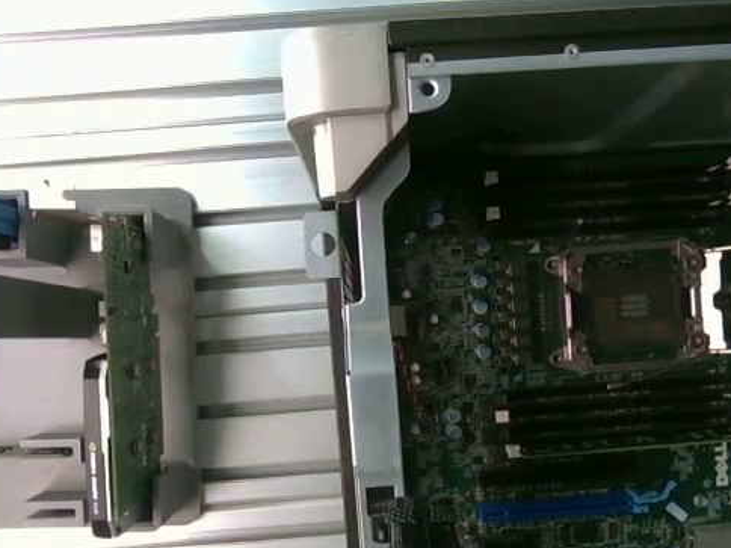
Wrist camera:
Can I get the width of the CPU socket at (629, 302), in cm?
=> It's about 8.4 centimeters across.
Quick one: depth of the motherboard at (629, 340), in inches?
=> It's roughly 13.9 inches from the lens.
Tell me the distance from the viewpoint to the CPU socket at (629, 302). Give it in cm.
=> That's 35.2 centimeters.
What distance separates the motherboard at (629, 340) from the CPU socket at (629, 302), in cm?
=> ~2.2 centimeters
